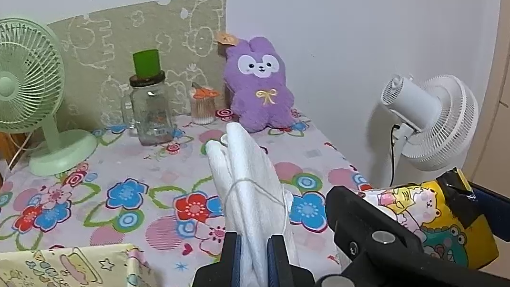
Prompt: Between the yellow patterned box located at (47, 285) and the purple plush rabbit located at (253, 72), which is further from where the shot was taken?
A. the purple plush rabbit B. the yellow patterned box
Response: A

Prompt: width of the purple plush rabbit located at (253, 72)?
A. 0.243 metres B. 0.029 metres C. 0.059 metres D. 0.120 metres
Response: D

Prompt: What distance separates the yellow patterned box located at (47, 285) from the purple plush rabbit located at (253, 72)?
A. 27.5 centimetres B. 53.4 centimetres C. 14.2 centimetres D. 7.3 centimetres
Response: B

